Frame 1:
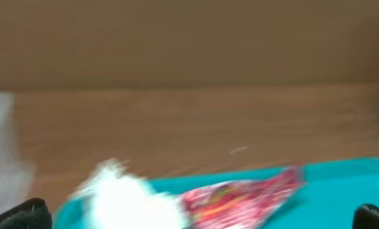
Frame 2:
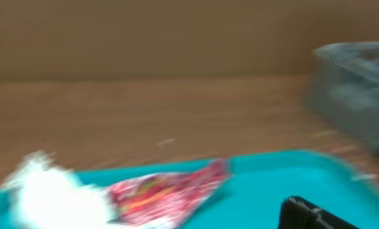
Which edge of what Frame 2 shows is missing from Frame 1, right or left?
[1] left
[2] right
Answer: 2
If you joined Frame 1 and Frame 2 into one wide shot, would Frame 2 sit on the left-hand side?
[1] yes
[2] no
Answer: 2
